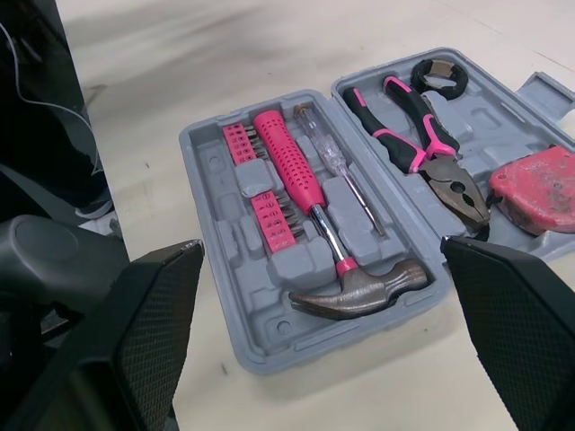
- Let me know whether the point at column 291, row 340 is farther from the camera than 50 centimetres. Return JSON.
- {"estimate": false}
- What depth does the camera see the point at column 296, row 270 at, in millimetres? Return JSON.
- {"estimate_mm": 204}
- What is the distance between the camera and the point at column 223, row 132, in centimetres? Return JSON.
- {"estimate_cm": 28.3}
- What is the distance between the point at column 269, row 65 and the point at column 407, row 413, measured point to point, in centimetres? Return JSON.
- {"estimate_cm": 31.1}
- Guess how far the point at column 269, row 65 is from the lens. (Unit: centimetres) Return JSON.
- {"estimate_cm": 35.0}
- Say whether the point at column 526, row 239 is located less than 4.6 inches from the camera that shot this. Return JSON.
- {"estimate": false}
